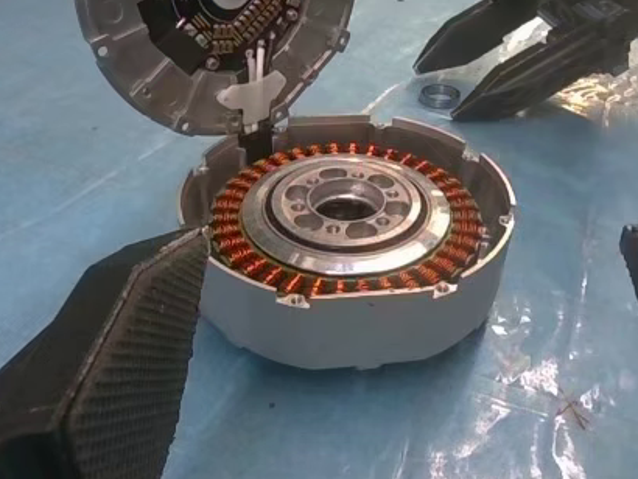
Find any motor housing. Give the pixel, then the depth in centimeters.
x=347, y=244, 16.7 cm

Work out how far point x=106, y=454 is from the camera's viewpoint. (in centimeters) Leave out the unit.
6.8

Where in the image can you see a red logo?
no red logo in view

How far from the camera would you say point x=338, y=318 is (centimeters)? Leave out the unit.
14.9

